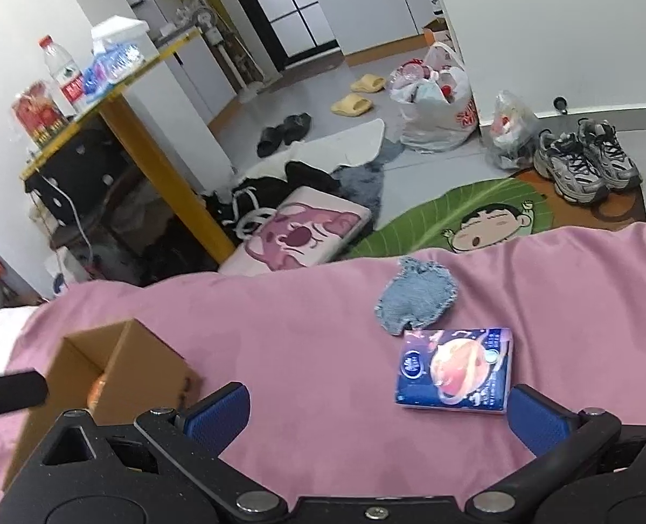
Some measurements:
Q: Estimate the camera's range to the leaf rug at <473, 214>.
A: 96.3 centimetres.
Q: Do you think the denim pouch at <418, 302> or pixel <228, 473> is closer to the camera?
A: Pixel <228, 473>.
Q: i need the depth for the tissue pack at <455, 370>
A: 22.5 centimetres.
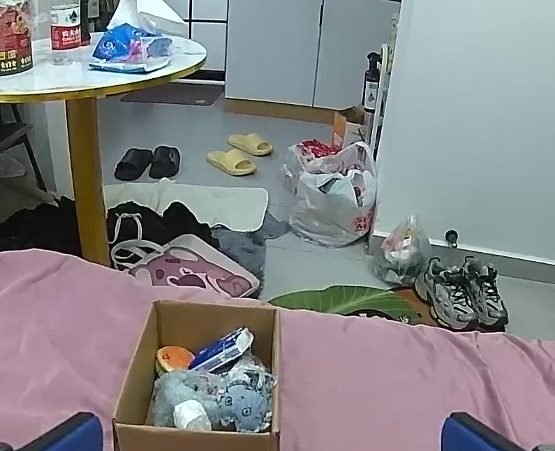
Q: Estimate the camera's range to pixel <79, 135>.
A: 110.6 centimetres.
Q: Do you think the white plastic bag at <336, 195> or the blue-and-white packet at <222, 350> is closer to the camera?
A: The blue-and-white packet.
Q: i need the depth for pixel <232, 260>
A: 158.8 centimetres.
